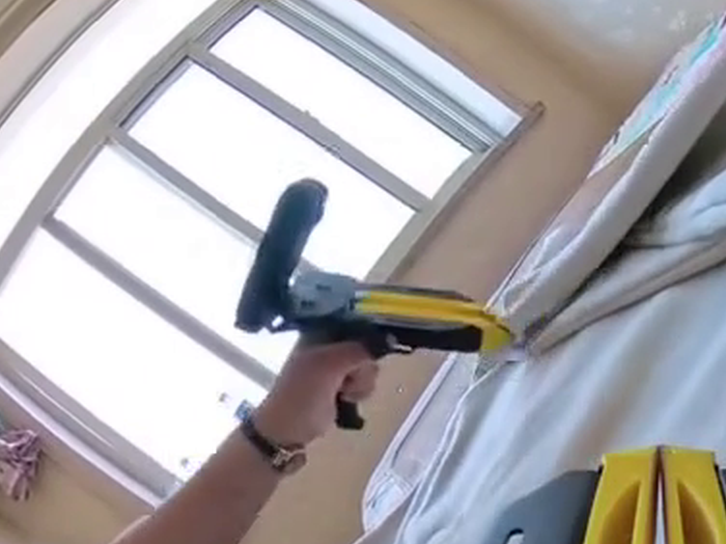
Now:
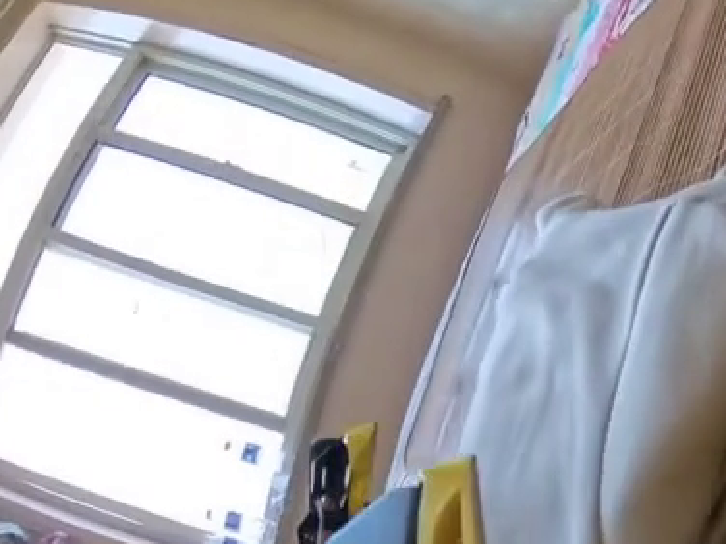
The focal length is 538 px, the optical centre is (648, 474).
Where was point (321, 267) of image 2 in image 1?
[371, 242]
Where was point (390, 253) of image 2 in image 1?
[443, 245]
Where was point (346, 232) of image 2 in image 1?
[406, 214]
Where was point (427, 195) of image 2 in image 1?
[495, 197]
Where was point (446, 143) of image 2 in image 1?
[528, 150]
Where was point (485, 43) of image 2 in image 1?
[592, 61]
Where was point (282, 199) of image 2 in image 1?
[351, 165]
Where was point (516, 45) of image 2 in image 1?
[622, 69]
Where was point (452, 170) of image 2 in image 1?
[526, 178]
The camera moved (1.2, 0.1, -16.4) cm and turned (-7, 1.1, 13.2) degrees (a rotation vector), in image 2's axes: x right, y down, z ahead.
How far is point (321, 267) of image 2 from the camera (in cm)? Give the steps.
Match in image 1: (371, 242)
Lens distortion: too large to triangulate
Estimated depth ≈ 186.2 cm
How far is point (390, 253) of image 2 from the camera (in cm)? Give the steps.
Match in image 1: (443, 245)
Lens distortion: too large to triangulate
Estimated depth ≈ 179.9 cm
